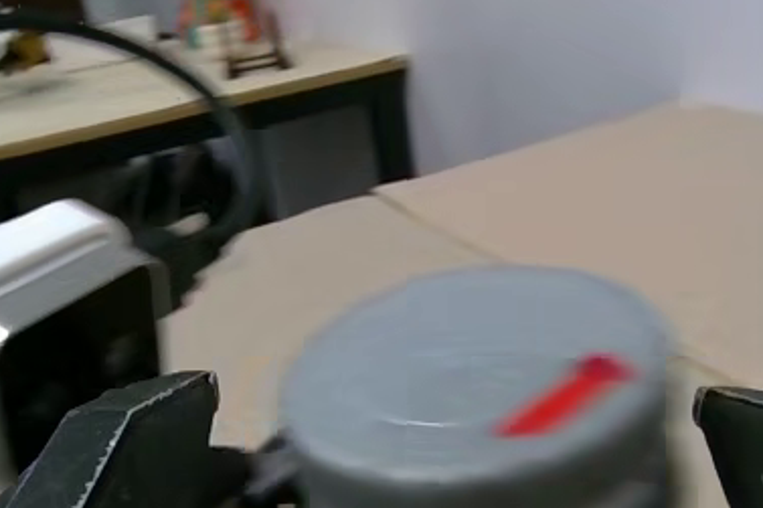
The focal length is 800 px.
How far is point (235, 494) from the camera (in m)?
0.166
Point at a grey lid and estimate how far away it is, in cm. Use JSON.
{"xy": [399, 399], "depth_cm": 9.6}
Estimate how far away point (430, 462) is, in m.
0.086
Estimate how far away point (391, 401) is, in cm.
9.5
